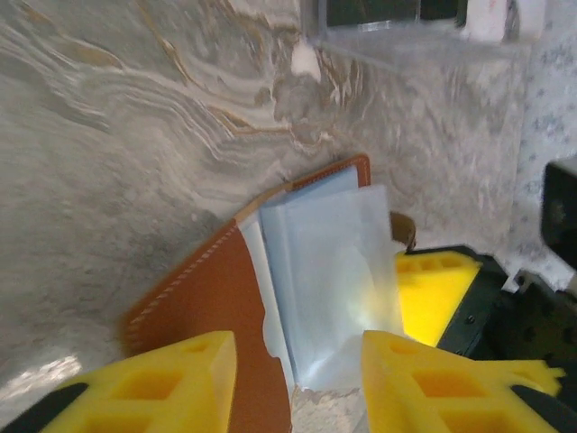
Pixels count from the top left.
**Question:** Give me the range from the camera to pixel column 247, row 125. Round it. Don't use digits.
**Answer:** Fourteen centimetres.

**Question:** Looking at this photo, what's the depth of pixel column 396, row 394? Round it. Don't use digits.
**Answer:** Six centimetres.

**Question:** Which is nearer in depth, pixel column 123, row 280 or pixel column 430, row 260?
**Answer:** Pixel column 123, row 280.

**Question:** From this vantage point, how far off is pixel column 90, row 285? Round it. Don't use digits.
**Answer:** Ten centimetres.

**Question:** what is distance of pixel column 365, row 267 to the camera
Round it. Don't use digits.
**Answer:** Sixteen centimetres.

**Question:** What is the depth value of pixel column 111, row 235? Round it. Don't use digits.
**Answer:** Ten centimetres.

**Question:** If I drew a straight line from pixel column 365, row 267 to pixel column 430, row 260, how long would it be? Round it. Don't use digits.
**Answer:** Five centimetres.

